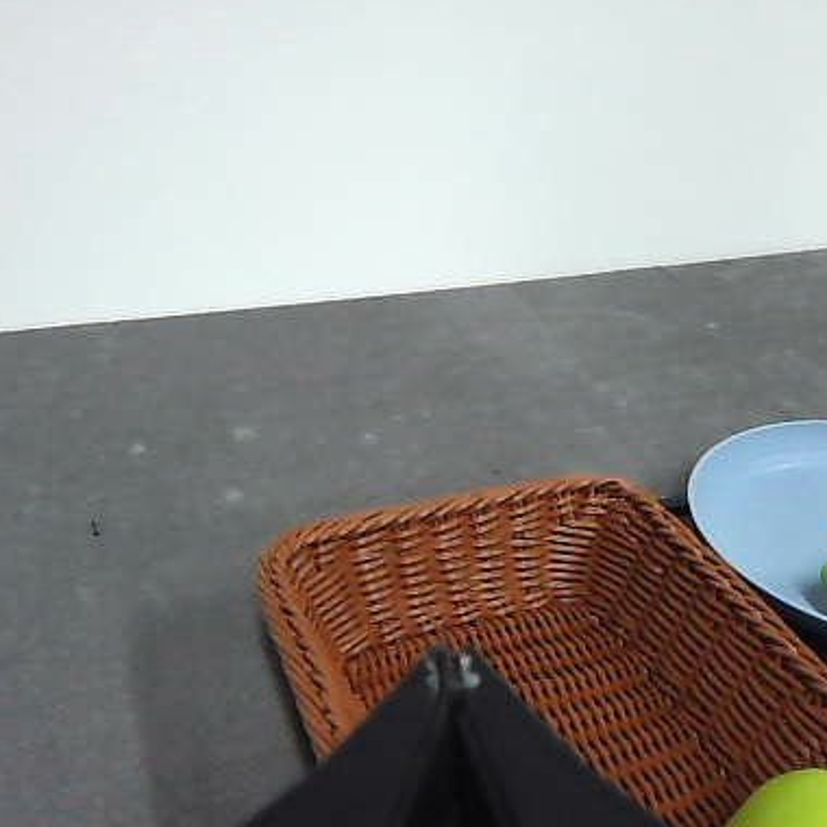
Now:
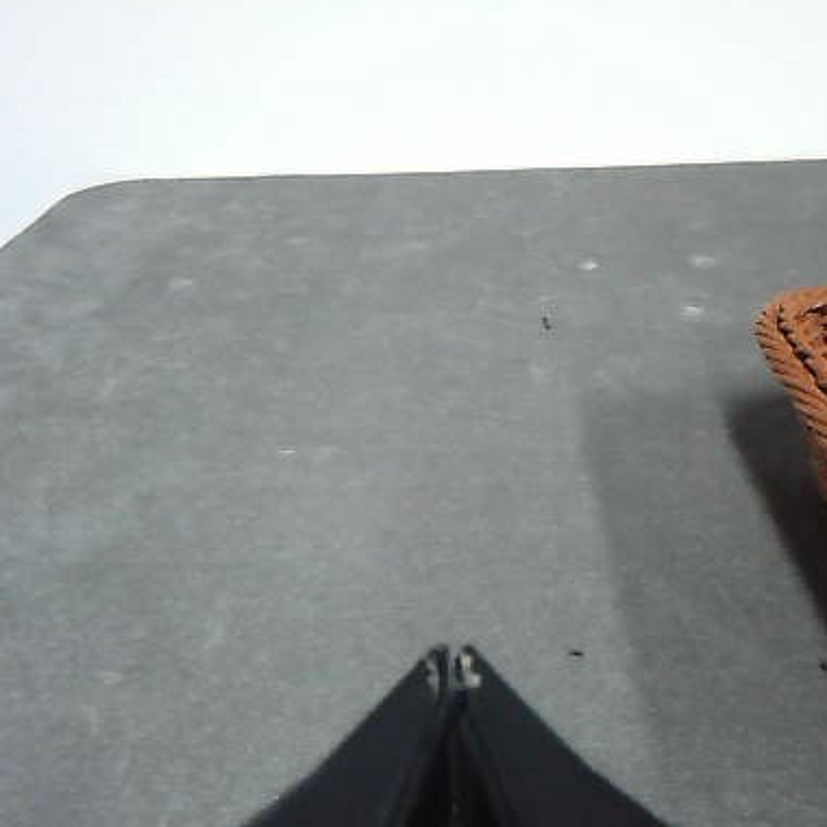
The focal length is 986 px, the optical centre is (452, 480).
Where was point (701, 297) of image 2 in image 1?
[242, 478]
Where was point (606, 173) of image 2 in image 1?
[154, 326]
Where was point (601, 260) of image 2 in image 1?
[149, 441]
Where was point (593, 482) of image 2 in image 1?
[138, 719]
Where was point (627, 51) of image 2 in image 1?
[156, 216]
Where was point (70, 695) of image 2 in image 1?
out of view
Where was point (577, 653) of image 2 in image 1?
out of view
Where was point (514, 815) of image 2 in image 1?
on the gripper
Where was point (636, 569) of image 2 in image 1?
[176, 813]
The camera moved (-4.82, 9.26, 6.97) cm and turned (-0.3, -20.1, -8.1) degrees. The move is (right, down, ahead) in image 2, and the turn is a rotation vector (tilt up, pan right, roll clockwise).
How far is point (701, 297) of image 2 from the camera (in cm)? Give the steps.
Match in image 1: (242, 478)
Lens distortion: small
Corrected for the turn = (242, 478) rotated by (0.3, 20.1, 8.1) degrees = (593, 468)
Shift in y = 468 − 297 = 171 px
Pixels from centre = 468 − 480 = -12 px
Depth = (focal length × move down − pixels from centre × move ahead) ÷ shift = (986 × 9.26 − (-12) × 6.97) ÷ 171 = (9130.36 − (-83.64)) ÷ 171 = 9214 ÷ 171 = 53.9 cm
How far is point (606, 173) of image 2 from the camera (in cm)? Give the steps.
Match in image 1: (154, 326)
Lens distortion: small
Corrected for the turn = (154, 326) rotated by (0.3, 20.1, 8.1) degrees = (531, 312)
Shift in y = 312 − 173 = 139 px
Pixels from centre = 312 − 480 = -168 px
Depth = (focal length × move down − pixels from centre × move ahead) ÷ shift = (986 × 9.26 − (-168) × 6.97) ÷ 139 = (9130.36 − (-1170.96)) ÷ 139 = 10301.32 ÷ 139 = 74.1 cm
